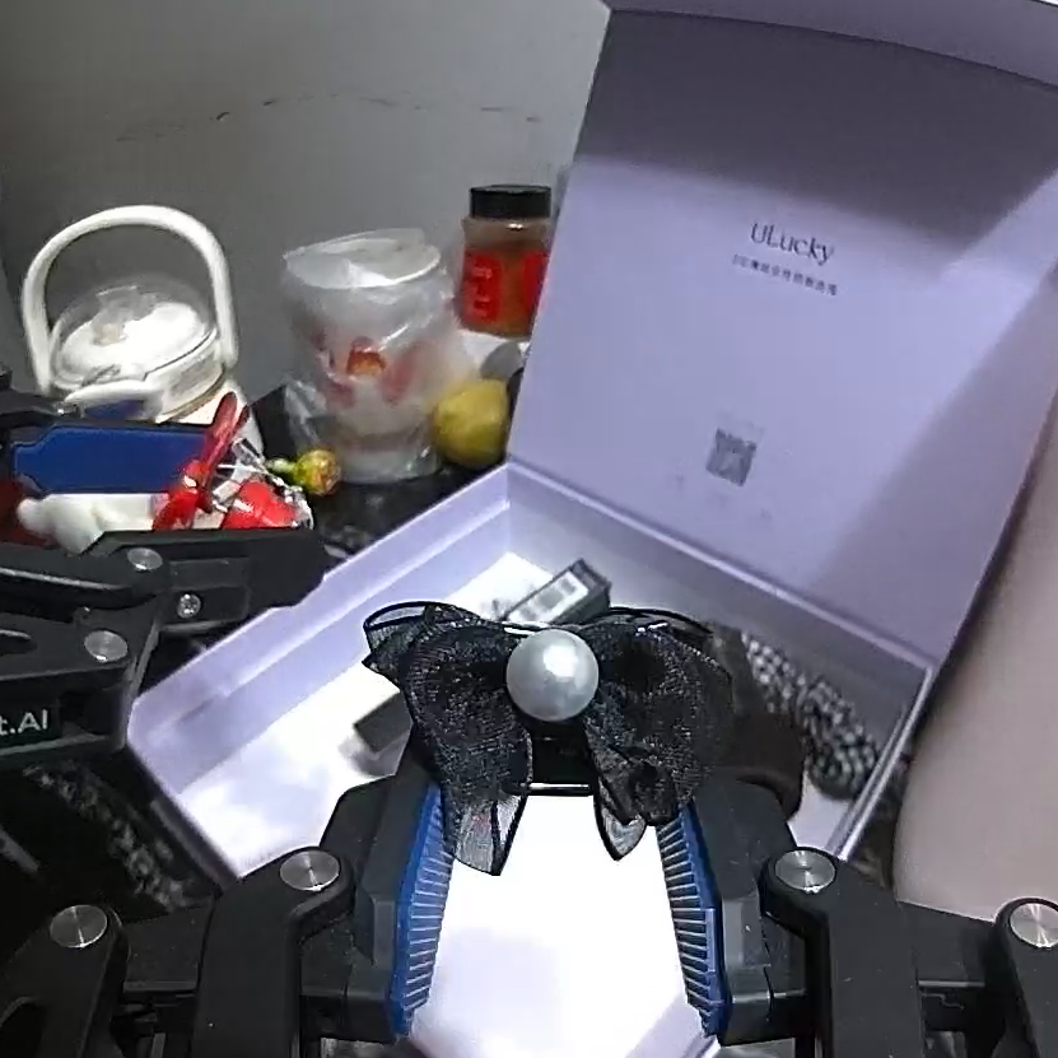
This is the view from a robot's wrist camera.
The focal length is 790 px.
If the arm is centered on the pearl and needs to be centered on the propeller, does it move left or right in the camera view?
Left.
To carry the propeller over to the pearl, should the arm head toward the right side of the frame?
Yes.
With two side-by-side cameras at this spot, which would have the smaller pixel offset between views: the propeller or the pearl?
The propeller.
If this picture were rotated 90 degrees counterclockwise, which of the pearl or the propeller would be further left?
The propeller.
